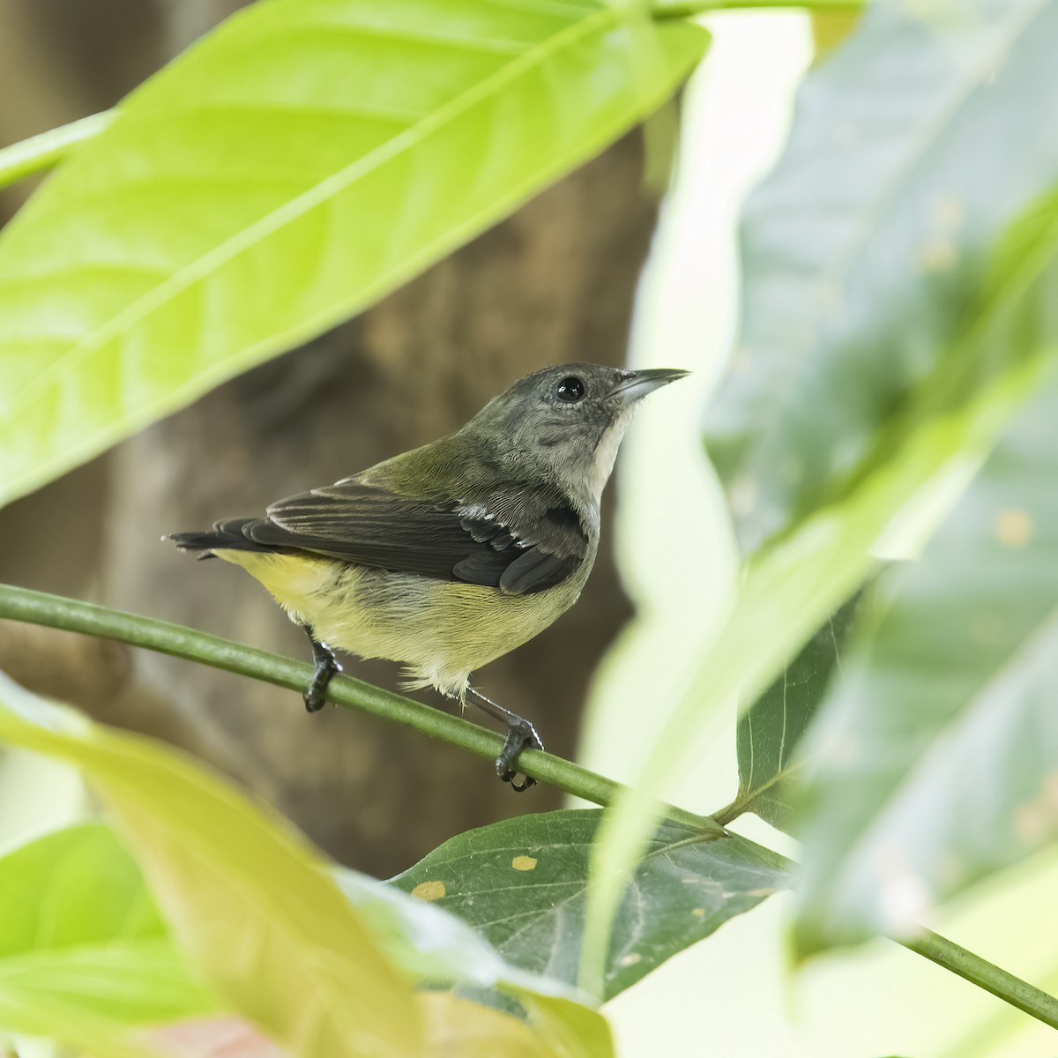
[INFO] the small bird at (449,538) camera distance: 11 inches
